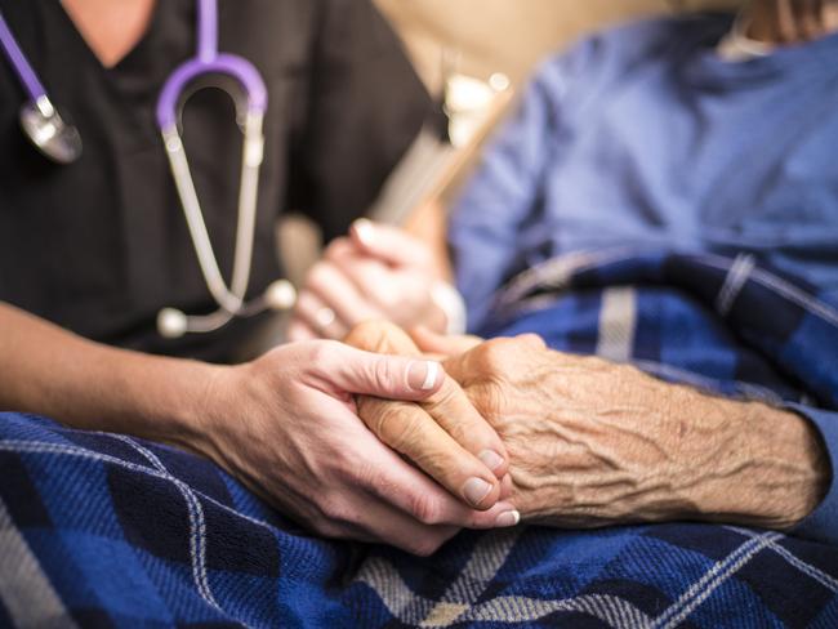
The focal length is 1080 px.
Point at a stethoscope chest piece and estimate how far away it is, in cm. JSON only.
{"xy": [50, 132], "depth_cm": 77.1}
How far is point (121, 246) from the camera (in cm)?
83.4
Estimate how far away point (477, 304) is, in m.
0.991
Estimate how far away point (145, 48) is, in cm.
81.1
